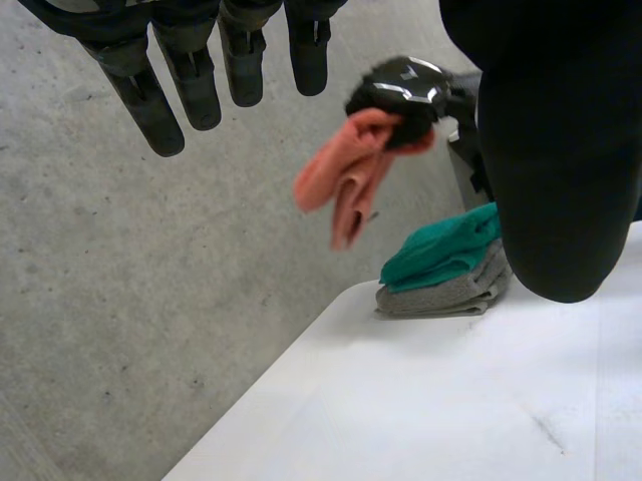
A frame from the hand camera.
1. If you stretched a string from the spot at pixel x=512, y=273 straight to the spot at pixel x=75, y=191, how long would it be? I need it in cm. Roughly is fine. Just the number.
67
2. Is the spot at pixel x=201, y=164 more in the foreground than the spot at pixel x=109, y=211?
no
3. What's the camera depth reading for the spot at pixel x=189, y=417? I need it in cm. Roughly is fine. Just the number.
63
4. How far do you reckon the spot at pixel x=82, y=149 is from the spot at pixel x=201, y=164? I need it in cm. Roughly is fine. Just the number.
21
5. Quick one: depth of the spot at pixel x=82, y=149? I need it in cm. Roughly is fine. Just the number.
61
